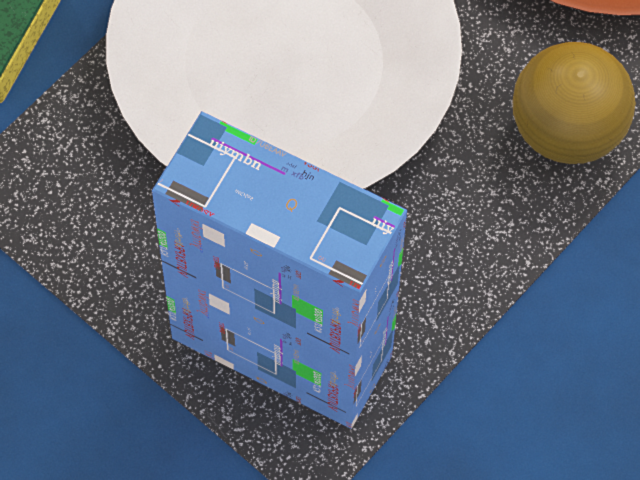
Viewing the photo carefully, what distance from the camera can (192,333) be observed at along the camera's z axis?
1044mm

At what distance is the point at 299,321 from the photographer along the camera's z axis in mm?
962

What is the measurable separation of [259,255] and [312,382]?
11.6 centimetres

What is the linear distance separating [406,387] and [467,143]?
0.127 m

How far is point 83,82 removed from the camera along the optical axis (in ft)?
3.669

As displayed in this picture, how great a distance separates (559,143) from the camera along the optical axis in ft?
3.496

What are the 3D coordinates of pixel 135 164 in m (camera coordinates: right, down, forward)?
(-0.087, -0.036, 1.101)

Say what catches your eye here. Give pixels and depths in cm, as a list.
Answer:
- box (279, 267): 92.1 cm

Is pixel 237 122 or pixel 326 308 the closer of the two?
pixel 326 308

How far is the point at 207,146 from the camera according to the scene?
0.925 m

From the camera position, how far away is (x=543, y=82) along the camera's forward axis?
1.062 metres

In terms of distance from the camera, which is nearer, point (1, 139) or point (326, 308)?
point (326, 308)

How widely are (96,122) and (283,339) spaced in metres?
0.179

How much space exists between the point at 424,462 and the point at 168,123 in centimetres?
20.1

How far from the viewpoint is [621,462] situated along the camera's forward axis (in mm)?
1046

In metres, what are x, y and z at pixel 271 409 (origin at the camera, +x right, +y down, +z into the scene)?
(-0.022, 0.076, 1.053)

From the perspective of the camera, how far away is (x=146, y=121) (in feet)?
3.575
